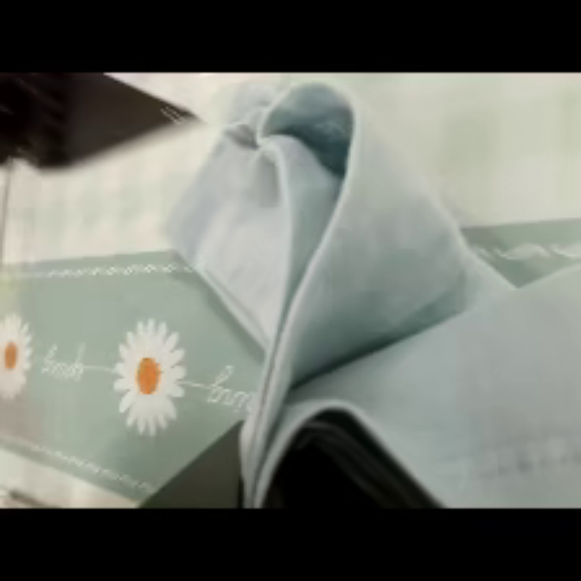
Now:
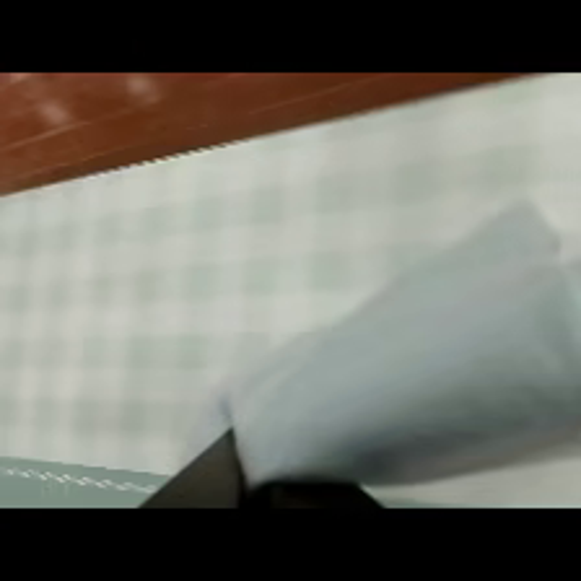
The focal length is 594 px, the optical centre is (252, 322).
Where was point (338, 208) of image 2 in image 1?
out of view
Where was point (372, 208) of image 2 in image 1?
out of view
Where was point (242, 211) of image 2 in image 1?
out of view
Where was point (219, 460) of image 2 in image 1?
on the gripper
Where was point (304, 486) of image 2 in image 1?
on the gripper
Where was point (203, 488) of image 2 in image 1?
on the gripper
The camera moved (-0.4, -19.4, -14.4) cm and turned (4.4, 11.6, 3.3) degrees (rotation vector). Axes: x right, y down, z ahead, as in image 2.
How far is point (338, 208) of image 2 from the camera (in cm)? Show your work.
Match in image 1: out of view, so can't triangulate
Estimated depth ≈ 59.4 cm
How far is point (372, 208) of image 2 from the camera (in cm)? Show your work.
Match in image 1: out of view, so can't triangulate
Estimated depth ≈ 57.6 cm
